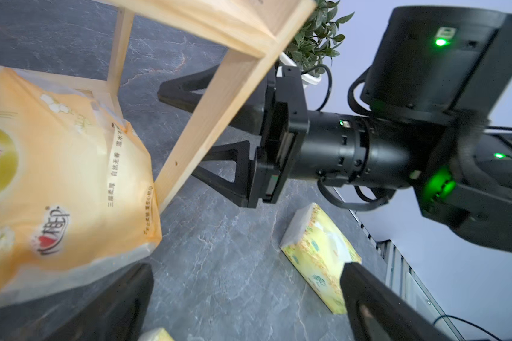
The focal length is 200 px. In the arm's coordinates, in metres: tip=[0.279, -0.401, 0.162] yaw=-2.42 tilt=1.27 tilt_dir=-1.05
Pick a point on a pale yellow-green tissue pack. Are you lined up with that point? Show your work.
Pale yellow-green tissue pack: at (317, 248)
Where the gripper would land if it went straight down: (155, 313)
Gap right in the image ≈ 0.191 m
Gap up in the image ≈ 0.079 m
Image right, in the arm's axes = (cos(yaw), sin(yaw)) = (cos(-2.42), sin(-2.42)) = (-0.751, -0.661)
Image up, in the arm's axes = (-sin(yaw), cos(yaw)) = (0.661, -0.751)
Move = gap right * image right + gap up * image up = 0.191 * (-0.751, -0.661) + 0.079 * (0.661, -0.751) = (-0.091, -0.186) m
Target = tip + move = (0.279, -0.401) + (-0.091, -0.186) = (0.188, -0.587) m
Length of the move = sqrt((-0.091)^2 + (-0.186)^2) = 0.207 m
Lined up (within 0.02 m)? 0.207 >= 0.02, so no
